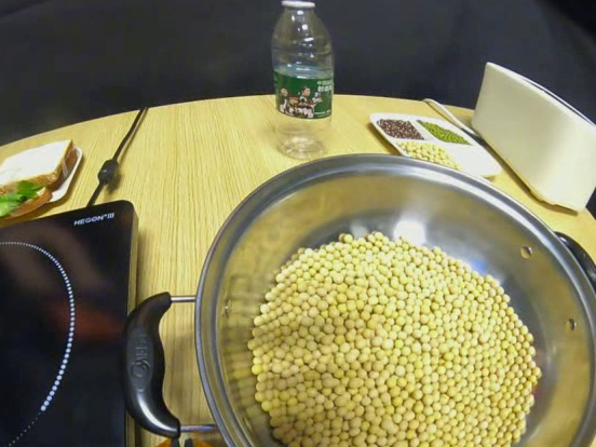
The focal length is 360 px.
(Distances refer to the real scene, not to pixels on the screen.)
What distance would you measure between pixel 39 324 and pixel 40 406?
0.06 metres

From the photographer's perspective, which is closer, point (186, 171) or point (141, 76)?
point (186, 171)

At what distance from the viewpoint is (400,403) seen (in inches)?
7.03

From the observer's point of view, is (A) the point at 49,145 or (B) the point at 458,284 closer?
(B) the point at 458,284

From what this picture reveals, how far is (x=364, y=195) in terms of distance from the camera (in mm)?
269

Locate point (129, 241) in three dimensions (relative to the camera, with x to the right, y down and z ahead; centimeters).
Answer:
(-11.0, 1.1, 21.0)

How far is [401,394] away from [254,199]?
0.535 feet

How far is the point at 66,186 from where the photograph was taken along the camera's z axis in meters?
0.31

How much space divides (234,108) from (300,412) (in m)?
0.47

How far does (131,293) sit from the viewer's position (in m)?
0.18

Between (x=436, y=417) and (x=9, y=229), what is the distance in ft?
1.15

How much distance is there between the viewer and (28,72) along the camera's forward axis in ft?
1.40

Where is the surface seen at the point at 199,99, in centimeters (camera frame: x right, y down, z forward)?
(-15.2, -25.4, 56.8)

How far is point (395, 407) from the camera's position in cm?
17.7

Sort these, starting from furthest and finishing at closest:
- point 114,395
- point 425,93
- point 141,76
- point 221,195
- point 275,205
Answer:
point 425,93 → point 141,76 → point 221,195 → point 275,205 → point 114,395

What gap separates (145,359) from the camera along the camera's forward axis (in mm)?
128

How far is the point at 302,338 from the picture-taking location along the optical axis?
20.6 cm
